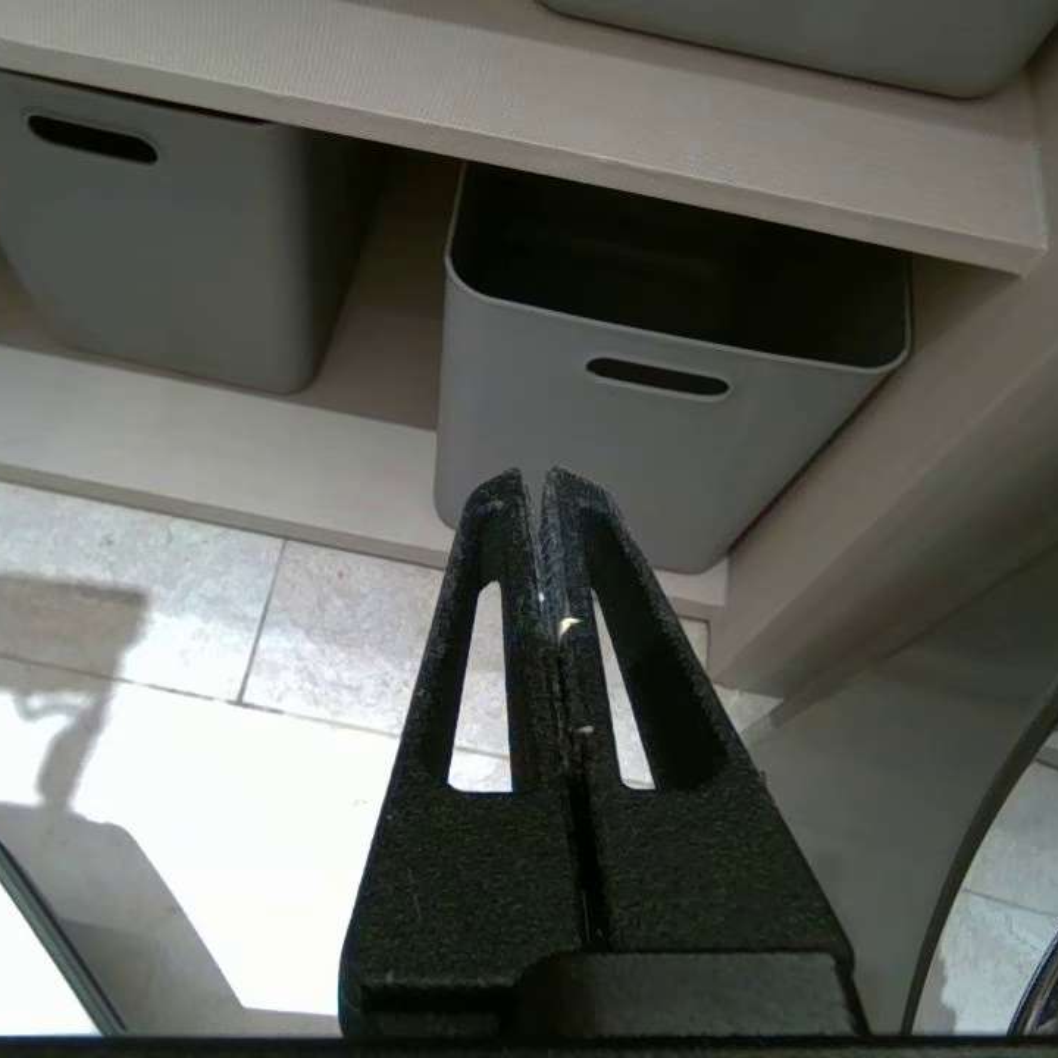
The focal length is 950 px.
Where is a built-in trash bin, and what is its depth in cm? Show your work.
Pixel: (607, 335)
Endpoints: (445, 339), (842, 421)
Apparent size = √((842 − 445)² + (421 − 339)²) = 405 px
Physical size ≈ 22.8 cm
Distance = focal length × physical size / apparent size = 950 × 22.8 / 405 = 53.5 cm
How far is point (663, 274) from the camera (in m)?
0.77
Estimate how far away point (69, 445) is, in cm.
77.7
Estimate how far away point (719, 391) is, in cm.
54.8
